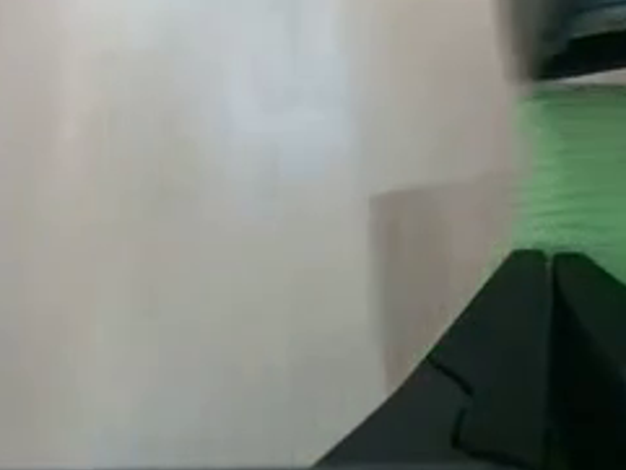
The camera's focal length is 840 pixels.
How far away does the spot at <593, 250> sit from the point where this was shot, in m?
Roughly 0.11m
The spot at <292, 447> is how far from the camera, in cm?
Roughly 12cm
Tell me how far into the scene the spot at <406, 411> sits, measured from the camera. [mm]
Roughly 67mm
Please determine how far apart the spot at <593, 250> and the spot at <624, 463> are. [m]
Roughly 0.04m
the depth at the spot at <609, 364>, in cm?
Roughly 7cm
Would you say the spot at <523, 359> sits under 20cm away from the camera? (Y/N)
Y
